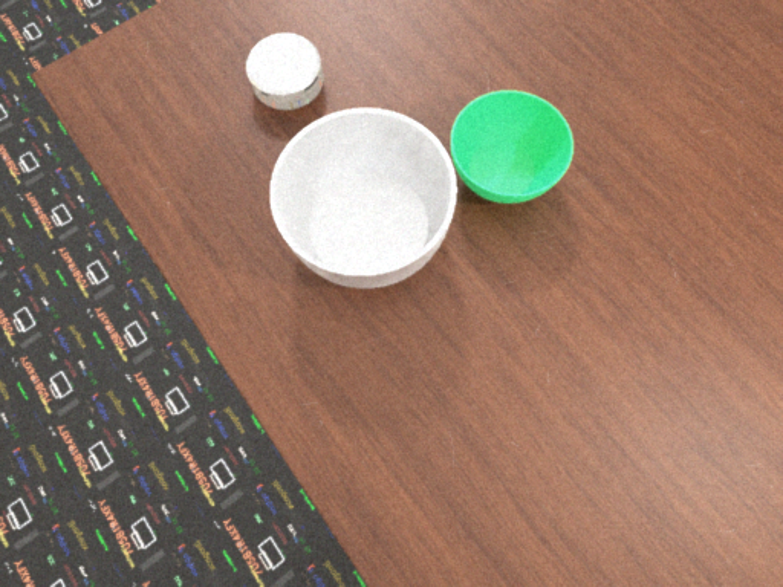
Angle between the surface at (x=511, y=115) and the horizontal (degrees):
65
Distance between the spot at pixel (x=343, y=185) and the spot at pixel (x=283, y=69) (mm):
151
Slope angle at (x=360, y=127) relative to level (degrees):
87
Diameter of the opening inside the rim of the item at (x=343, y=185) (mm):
164
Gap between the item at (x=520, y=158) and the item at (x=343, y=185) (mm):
16
